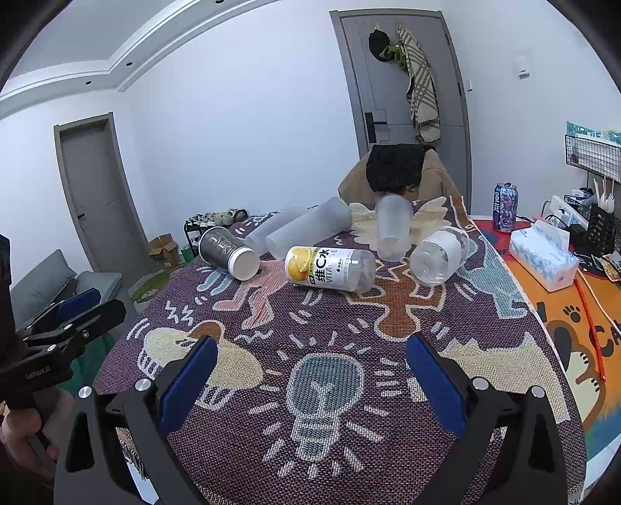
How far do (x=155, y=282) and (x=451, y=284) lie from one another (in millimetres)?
2789

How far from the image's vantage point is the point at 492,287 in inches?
11.24

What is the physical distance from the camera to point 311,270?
34.5 centimetres

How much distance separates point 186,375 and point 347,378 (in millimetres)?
187

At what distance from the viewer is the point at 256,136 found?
1690 millimetres

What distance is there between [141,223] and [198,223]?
1.115 metres

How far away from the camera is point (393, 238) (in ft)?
1.253

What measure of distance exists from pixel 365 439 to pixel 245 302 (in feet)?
0.912

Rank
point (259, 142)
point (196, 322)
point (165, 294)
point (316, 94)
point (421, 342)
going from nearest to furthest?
point (421, 342)
point (196, 322)
point (165, 294)
point (316, 94)
point (259, 142)

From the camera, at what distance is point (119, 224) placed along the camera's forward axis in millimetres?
2006

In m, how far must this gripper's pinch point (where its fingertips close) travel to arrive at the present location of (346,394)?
0.126

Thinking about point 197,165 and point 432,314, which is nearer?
point 432,314

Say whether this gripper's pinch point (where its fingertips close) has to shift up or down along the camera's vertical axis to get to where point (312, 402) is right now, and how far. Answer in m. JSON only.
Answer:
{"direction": "down", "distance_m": 0.098}

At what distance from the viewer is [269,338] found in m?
0.297

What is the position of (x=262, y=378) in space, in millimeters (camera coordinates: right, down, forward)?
(-54, 125, 243)

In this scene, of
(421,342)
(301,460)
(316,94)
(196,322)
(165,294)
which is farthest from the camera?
(316,94)

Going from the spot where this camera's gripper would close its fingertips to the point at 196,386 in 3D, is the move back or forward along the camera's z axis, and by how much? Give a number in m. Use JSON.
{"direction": "back", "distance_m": 0.044}

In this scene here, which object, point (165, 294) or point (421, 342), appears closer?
point (421, 342)

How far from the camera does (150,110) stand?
1610 millimetres

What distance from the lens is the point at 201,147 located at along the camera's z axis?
1.792m

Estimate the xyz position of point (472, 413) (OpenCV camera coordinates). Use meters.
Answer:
(0.051, 0.046, 0.051)

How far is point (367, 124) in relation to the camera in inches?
58.24

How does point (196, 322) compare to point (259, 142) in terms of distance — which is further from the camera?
point (259, 142)

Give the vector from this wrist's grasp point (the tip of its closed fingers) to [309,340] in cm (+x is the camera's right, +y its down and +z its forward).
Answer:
(-0.3, 5.5, 15.4)

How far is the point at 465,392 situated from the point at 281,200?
1.998m

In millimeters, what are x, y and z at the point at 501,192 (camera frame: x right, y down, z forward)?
(432, -167, 392)

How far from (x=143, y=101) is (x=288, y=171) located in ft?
6.031
